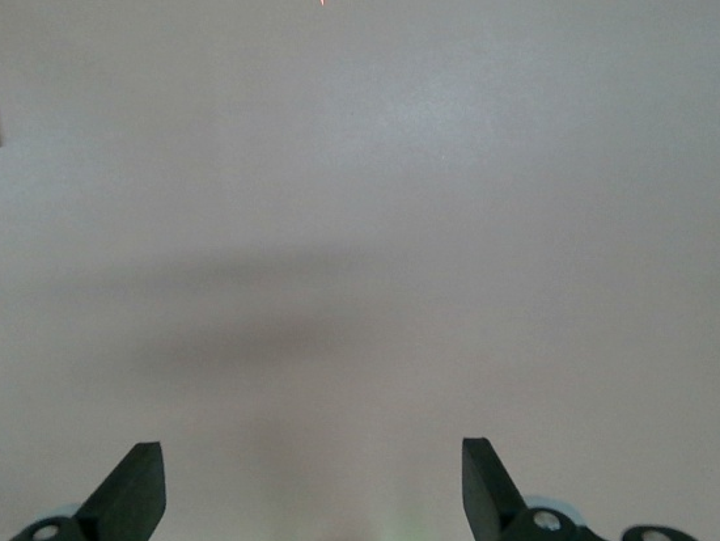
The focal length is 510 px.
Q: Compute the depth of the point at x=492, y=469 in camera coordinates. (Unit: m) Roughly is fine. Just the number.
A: 0.13
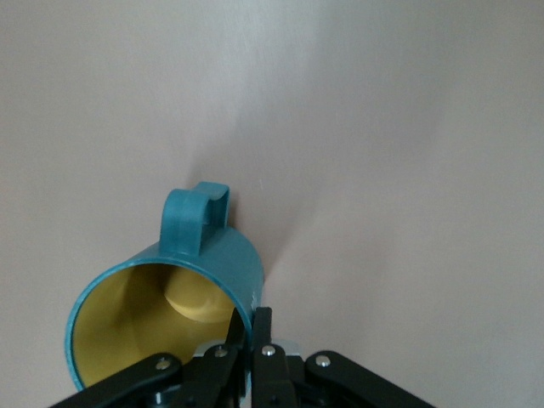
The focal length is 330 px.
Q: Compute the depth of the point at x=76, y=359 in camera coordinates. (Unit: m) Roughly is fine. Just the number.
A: 0.13
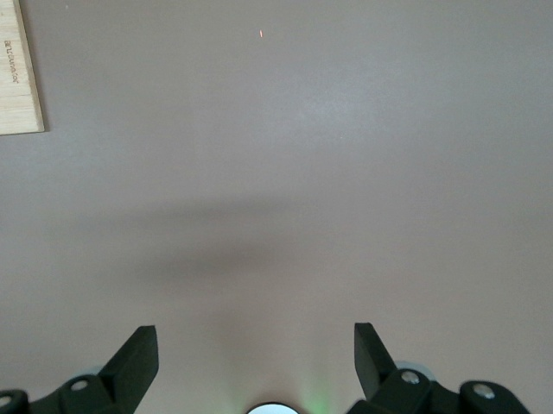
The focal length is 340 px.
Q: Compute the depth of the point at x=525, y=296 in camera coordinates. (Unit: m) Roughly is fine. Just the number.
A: 0.65
